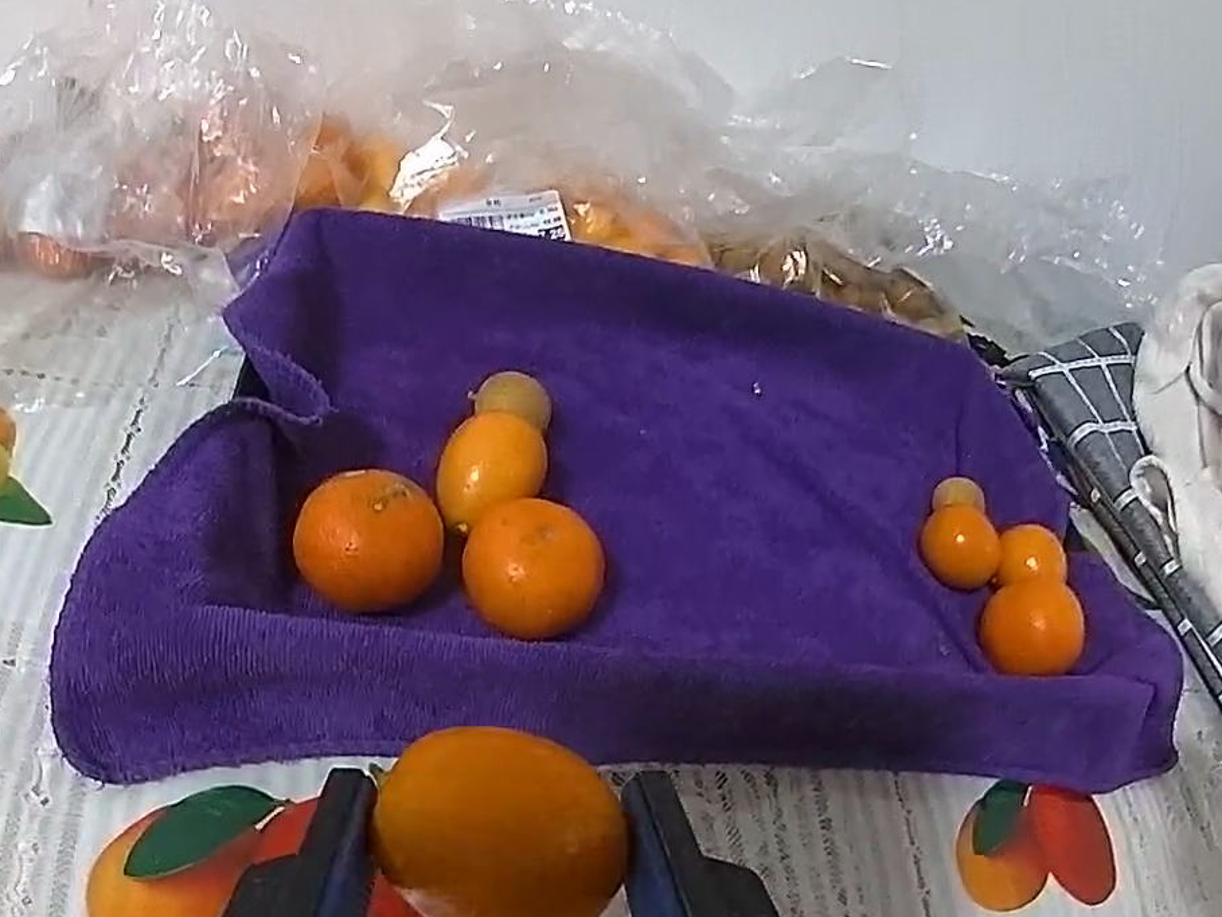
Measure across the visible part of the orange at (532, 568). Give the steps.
Actual size ≈ 3.8 cm
Edges: (467, 547), (599, 591)
Apparent size = √((599 - 467)² + (591 - 547)²) = 139 px
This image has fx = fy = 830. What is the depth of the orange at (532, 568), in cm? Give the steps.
Distance = focal length · actual size / apparent size = 830 · 3.8 / 139 = 22.7 cm
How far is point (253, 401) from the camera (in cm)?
21.8
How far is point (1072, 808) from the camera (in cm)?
23.8
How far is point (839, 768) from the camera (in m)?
0.228
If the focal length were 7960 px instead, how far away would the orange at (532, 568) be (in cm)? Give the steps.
Distance = focal length · actual size / apparent size = 7960 · 3.8 / 139 = 217.6 cm
